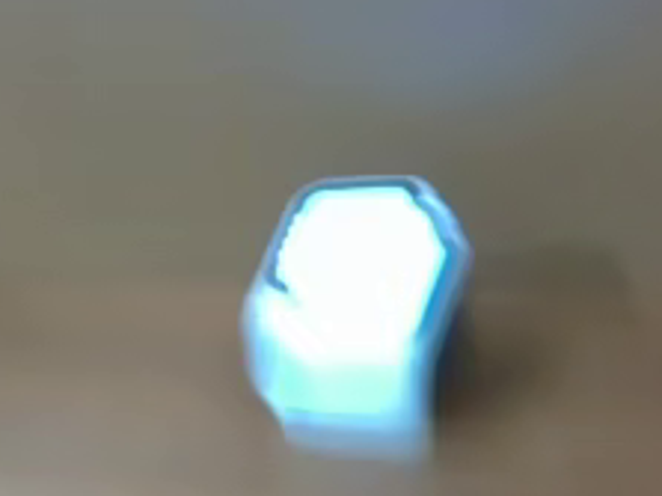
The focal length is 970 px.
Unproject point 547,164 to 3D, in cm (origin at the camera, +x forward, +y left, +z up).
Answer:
(60.2, -12.5, 4.8)

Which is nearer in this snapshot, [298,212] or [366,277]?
[366,277]

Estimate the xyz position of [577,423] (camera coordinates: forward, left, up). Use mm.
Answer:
(513, -124, -91)

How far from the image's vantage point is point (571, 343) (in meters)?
0.596

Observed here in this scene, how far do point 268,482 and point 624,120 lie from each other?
0.283 m

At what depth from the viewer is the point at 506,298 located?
64.9cm

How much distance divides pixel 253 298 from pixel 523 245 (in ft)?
0.674

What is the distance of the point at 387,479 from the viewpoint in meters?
0.491

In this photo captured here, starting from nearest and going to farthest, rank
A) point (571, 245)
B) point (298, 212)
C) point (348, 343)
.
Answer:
point (348, 343), point (571, 245), point (298, 212)

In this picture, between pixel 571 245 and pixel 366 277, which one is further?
pixel 571 245

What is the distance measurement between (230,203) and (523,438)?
0.950ft

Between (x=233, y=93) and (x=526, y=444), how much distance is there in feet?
1.013

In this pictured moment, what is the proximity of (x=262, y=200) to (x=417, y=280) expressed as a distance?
193mm

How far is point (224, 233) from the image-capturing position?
71.6 centimetres

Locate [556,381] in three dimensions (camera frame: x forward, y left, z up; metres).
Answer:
(0.555, -0.122, -0.075)

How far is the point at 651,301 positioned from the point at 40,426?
387mm

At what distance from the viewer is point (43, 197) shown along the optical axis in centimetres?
77.1

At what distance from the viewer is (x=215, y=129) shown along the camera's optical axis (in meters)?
0.682

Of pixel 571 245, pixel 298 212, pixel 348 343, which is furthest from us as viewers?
pixel 298 212

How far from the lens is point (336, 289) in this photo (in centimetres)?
54.1

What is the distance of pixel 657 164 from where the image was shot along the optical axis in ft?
1.899

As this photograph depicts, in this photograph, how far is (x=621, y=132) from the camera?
1.900ft
